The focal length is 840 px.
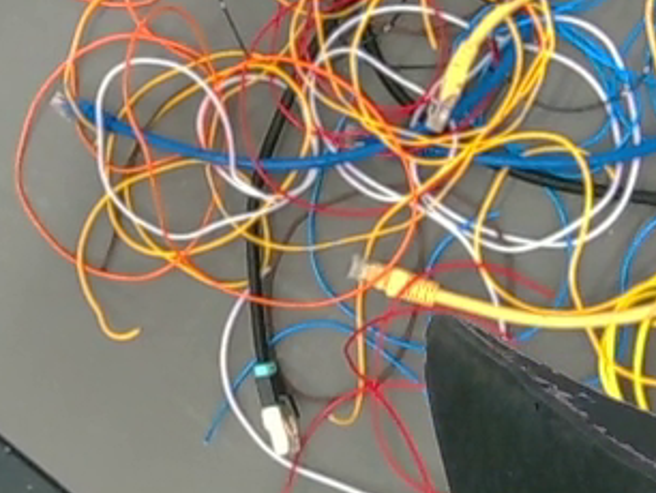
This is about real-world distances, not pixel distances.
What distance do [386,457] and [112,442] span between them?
5.45 inches

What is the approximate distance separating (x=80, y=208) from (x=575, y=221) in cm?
24.9

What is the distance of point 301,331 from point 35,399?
147 millimetres

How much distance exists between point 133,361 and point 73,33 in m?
0.187

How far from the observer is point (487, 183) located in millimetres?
418

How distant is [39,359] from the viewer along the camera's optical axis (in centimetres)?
43.5

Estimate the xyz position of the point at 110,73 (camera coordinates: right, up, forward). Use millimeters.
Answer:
(-119, 95, 448)

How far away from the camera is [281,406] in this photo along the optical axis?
410mm

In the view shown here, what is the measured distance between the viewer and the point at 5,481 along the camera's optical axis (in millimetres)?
426

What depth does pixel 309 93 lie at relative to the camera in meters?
0.431

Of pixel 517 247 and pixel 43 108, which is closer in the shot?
pixel 517 247

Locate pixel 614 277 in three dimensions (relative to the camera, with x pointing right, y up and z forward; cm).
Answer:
(12.8, -1.4, 40.8)

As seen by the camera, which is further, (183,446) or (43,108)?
(43,108)

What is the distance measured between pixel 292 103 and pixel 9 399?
0.714 ft

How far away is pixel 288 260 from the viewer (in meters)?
0.425

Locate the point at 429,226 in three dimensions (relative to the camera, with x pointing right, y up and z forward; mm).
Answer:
(48, 10, 420)

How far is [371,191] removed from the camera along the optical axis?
1.392ft

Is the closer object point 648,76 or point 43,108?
point 648,76

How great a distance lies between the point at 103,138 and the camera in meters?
0.445

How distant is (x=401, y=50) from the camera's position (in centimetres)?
43.3

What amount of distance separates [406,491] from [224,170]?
18.0cm
